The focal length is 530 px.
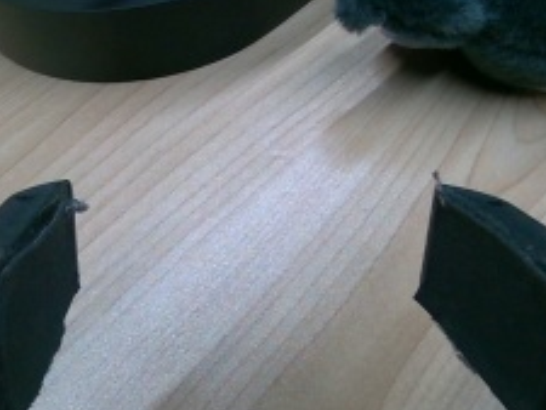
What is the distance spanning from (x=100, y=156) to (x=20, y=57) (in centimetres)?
6.0

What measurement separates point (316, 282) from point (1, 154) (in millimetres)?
113

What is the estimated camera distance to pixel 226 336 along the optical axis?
135 mm

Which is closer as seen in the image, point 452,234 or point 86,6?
point 452,234

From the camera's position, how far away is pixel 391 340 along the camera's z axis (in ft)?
0.44

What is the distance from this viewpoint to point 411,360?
0.434 feet

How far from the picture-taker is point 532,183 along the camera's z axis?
16.2cm

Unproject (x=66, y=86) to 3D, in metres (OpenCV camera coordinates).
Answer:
(-0.077, -0.044, 0.187)

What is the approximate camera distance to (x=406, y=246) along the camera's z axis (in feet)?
0.49

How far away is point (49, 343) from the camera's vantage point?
0.08 m

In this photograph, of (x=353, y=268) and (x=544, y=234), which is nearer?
(x=544, y=234)

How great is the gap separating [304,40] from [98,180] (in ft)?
0.31

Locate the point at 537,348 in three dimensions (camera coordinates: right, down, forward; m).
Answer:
(0.034, 0.019, 0.075)

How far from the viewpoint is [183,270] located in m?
0.14

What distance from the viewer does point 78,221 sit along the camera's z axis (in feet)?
0.51

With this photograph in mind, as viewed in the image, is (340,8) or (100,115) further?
(100,115)

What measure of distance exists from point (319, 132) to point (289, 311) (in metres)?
0.06

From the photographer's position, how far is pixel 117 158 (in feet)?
0.55

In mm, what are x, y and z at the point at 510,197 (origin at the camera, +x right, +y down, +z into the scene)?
(66, -2, 159)

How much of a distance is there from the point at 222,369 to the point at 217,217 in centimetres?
4.5

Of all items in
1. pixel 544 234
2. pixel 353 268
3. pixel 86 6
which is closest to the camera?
pixel 544 234

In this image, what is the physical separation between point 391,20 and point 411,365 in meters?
0.10

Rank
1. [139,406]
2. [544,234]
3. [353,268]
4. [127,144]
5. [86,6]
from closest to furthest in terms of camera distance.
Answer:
[544,234] < [139,406] < [353,268] < [127,144] < [86,6]
